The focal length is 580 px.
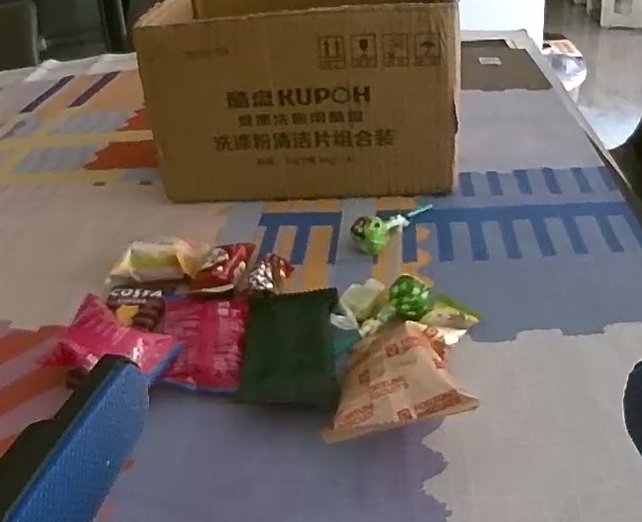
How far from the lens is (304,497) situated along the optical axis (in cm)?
24.8

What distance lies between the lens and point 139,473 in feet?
0.869

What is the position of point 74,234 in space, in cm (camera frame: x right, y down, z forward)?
(-20.3, -1.7, 44.7)

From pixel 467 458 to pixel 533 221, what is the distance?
20.4cm

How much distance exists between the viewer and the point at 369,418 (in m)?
0.247

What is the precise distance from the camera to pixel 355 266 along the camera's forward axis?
380 mm

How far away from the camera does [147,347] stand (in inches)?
11.81

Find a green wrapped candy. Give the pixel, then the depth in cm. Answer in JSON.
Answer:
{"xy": [375, 236], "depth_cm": 37.4}

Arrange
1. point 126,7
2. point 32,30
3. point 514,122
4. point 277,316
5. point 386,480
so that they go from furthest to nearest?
point 126,7 → point 32,30 → point 514,122 → point 277,316 → point 386,480

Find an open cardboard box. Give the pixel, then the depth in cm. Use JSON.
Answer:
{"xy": [304, 99], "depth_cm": 39.2}

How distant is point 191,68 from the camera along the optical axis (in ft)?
1.264

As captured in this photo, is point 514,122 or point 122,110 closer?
point 514,122

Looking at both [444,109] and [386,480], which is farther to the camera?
[444,109]

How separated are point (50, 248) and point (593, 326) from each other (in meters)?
0.396

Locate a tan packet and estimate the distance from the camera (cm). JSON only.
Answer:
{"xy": [398, 377], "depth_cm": 25.4}

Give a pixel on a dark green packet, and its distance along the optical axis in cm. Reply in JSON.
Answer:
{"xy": [290, 359], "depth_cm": 30.2}

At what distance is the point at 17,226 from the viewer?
465mm

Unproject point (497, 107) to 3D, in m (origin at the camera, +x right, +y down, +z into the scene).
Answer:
(0.178, -0.153, 0.554)

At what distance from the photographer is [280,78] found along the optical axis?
38.4 centimetres

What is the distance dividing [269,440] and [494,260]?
0.614 feet

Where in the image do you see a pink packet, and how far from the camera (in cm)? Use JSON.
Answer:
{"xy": [115, 338], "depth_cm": 29.3}

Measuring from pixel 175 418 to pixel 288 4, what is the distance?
1.206 ft
